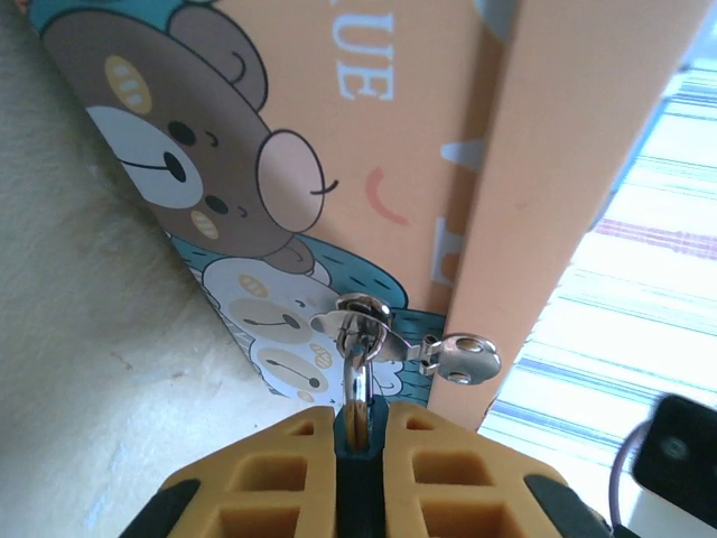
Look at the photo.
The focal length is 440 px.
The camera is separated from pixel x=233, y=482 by 6.4 cm.
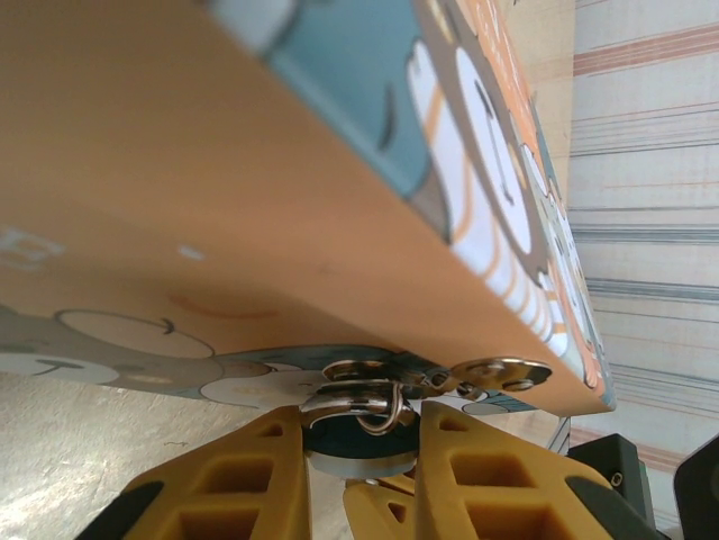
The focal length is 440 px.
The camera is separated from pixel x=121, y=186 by 4.1 cm.
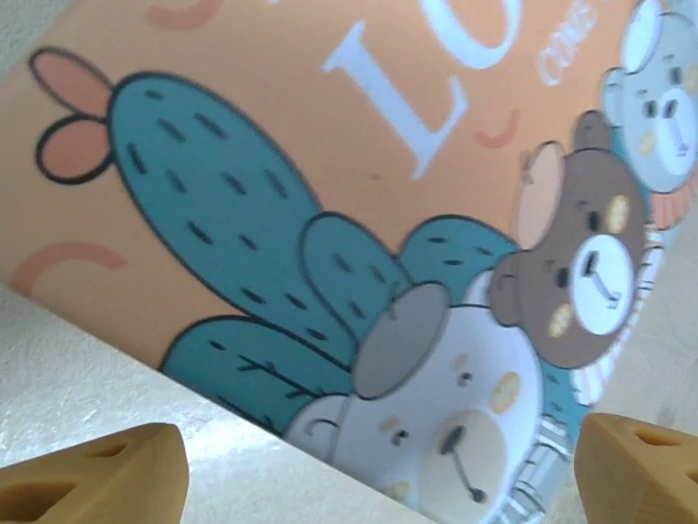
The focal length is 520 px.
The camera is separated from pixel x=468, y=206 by 9.0 cm.
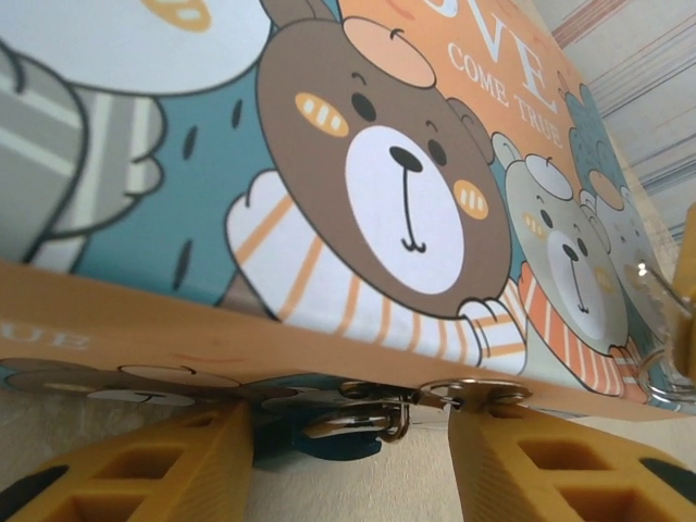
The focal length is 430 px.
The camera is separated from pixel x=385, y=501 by 12.1 cm.
